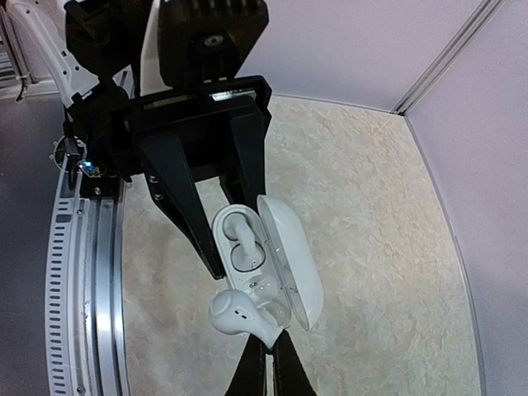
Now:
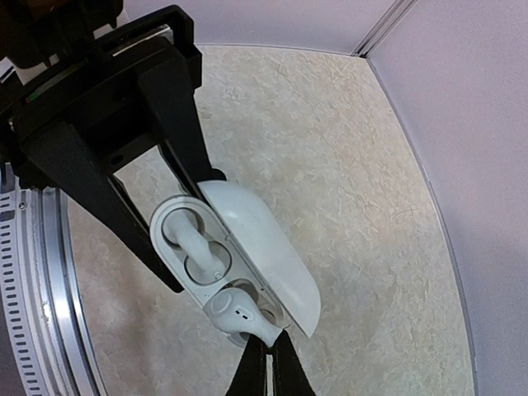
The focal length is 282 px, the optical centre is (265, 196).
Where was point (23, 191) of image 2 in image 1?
[82, 200]
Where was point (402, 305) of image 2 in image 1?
[418, 350]
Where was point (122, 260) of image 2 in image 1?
[167, 275]
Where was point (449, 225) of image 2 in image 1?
[471, 278]
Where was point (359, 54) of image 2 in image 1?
[397, 112]
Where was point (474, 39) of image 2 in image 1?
[503, 99]
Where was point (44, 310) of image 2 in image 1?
[85, 308]
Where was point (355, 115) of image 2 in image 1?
[390, 170]
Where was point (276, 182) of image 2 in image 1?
[314, 225]
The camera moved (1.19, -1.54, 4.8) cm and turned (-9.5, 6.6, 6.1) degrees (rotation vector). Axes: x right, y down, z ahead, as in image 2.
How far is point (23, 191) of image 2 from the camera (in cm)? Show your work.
In image 1: (82, 200)
Lens distortion: too large to triangulate
Estimated depth ≈ 30.9 cm
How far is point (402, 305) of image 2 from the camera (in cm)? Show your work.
In image 1: (418, 350)
Lens distortion: too large to triangulate
Estimated depth ≈ 45.9 cm
